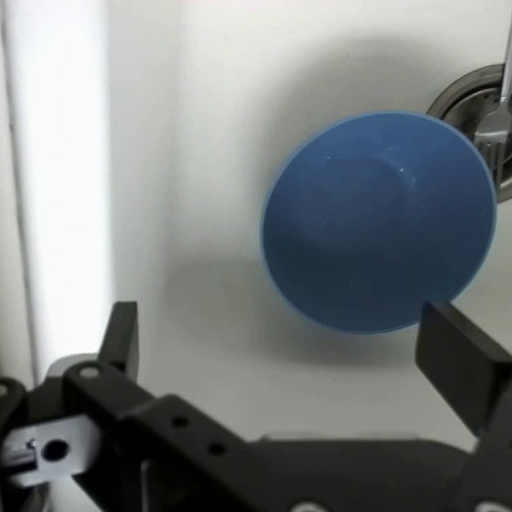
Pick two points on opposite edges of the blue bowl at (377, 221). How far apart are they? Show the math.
Actual size ≈ 16.7 cm
Opposite edges: (277, 287), (479, 154)
Size in the image = sqrt((479 - 277)^2 + (287 - 154)^2) = 242 px
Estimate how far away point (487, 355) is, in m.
0.126
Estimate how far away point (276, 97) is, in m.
0.407
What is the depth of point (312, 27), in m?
0.385
